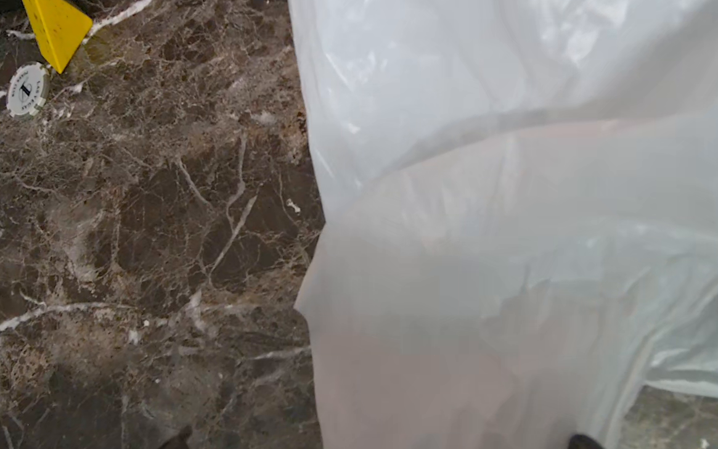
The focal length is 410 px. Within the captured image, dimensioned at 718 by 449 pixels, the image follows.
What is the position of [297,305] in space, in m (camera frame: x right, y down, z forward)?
(-0.029, 0.036, 0.200)

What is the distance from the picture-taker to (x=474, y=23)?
13.4cm

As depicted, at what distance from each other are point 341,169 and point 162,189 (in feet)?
0.444

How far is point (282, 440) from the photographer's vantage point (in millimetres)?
194

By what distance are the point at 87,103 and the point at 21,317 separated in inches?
5.26

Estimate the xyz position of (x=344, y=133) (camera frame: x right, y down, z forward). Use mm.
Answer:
(-5, -31, 151)

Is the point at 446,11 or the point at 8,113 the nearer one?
the point at 446,11

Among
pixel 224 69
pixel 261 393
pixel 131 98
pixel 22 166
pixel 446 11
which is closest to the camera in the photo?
pixel 446 11

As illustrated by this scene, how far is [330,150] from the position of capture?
0.155 m

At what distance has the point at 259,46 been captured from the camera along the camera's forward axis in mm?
234

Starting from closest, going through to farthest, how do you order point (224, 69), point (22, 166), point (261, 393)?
point (261, 393), point (224, 69), point (22, 166)

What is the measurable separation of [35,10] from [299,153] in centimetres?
20.1

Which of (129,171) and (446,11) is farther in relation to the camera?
(129,171)

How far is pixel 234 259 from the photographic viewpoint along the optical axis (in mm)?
218

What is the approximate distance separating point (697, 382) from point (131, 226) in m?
0.273

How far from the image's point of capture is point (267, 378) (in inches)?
7.91

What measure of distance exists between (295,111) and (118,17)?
157mm

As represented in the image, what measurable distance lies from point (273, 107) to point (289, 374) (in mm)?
129

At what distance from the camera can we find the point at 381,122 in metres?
0.148

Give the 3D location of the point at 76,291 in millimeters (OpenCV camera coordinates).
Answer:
(-168, 37, 252)

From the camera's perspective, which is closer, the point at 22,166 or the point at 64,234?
the point at 64,234

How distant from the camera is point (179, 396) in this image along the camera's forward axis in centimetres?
21.6

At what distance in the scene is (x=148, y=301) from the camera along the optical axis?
0.233m
